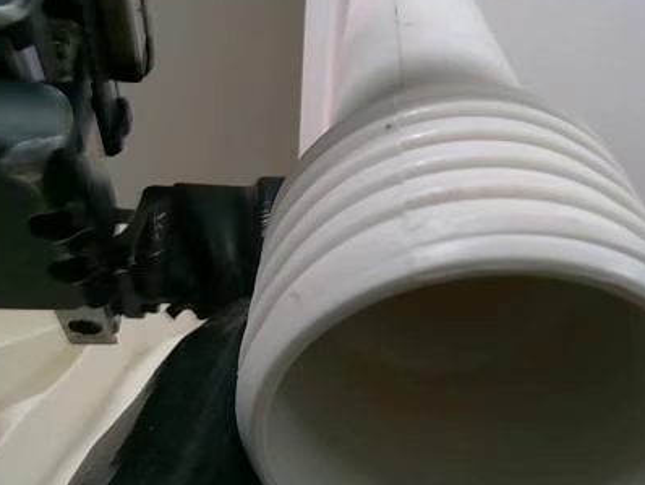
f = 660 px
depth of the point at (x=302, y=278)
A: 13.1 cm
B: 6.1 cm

B

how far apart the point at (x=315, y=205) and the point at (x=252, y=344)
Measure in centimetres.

1.5 cm

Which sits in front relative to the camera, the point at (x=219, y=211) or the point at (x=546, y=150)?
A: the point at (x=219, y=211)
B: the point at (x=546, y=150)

B

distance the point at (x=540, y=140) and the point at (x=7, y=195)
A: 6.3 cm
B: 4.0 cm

A

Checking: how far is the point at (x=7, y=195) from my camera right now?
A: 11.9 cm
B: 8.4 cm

B

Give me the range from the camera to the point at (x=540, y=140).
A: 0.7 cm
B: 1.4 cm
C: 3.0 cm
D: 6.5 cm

D

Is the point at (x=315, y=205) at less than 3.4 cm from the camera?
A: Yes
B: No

B

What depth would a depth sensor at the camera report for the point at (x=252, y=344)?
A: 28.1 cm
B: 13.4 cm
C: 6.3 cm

C

